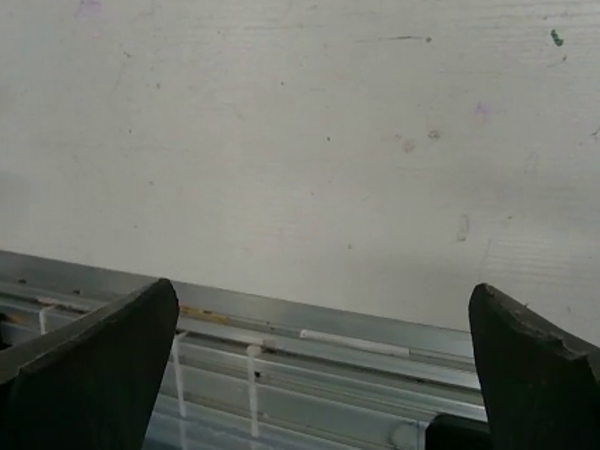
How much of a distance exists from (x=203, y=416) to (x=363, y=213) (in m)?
0.212

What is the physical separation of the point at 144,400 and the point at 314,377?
0.238m

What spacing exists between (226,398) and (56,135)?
235 mm

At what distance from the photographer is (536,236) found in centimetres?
26.8

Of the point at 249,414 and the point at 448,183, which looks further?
the point at 249,414

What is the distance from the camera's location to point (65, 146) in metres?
0.430

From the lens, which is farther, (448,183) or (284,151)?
(284,151)

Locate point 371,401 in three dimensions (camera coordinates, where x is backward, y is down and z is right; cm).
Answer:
(-33.9, 11.0, 4.5)

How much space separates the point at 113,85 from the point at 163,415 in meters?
0.251

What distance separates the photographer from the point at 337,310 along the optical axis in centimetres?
33.8

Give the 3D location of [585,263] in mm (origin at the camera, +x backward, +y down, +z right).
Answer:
(-258, 19, 140)

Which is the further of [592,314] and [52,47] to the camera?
[52,47]

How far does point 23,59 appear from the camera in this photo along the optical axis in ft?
1.422

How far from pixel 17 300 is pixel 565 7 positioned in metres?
0.490

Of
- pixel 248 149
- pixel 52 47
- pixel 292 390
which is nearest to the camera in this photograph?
pixel 248 149

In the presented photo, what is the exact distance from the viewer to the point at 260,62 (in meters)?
0.329

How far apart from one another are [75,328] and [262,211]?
0.241 metres

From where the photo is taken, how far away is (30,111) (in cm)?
44.2

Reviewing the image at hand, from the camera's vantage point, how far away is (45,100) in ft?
1.411

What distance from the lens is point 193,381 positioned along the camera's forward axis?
16.33 inches

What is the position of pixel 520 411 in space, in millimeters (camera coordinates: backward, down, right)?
(-105, 37, 44)

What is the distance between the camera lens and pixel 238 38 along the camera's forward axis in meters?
0.334

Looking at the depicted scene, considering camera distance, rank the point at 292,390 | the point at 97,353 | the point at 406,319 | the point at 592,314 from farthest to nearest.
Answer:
the point at 292,390
the point at 406,319
the point at 592,314
the point at 97,353
